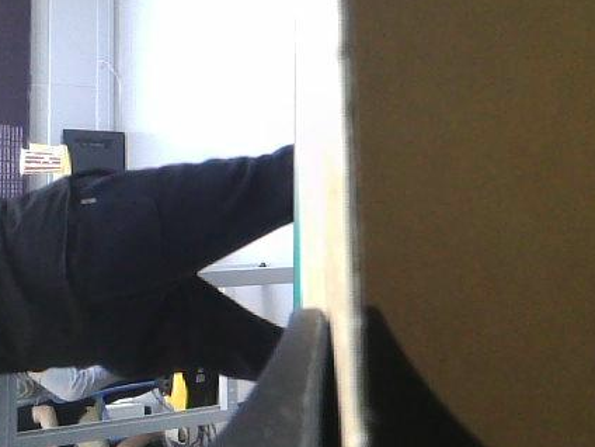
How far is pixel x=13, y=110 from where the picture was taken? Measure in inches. Roughly 217.9in from the viewpoint.
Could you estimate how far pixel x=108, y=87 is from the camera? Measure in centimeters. About 576.1cm from the camera.
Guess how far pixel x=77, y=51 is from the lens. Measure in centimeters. Close to 566.8cm.
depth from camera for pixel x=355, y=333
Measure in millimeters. About 104mm from the camera.
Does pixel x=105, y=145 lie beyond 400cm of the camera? yes
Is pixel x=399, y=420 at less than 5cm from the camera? no
